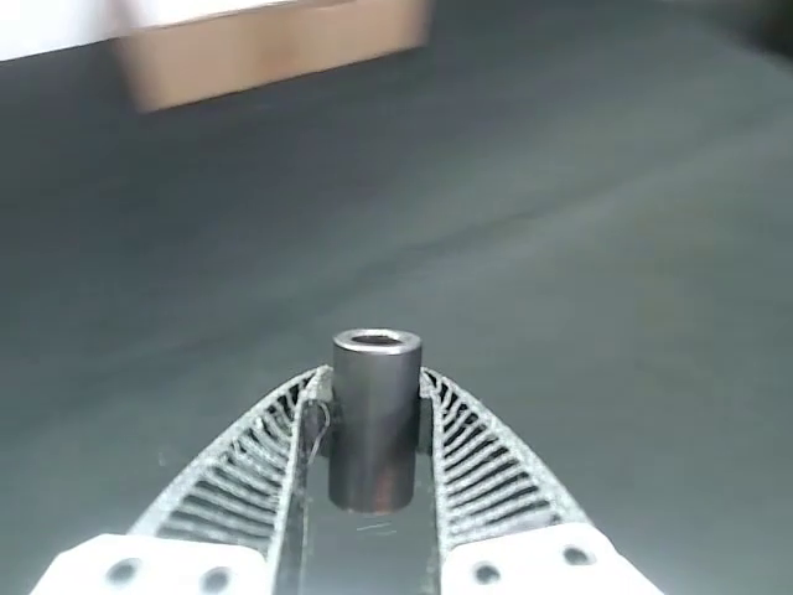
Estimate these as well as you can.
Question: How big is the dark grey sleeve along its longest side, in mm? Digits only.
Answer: 41

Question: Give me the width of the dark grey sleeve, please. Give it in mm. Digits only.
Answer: 19

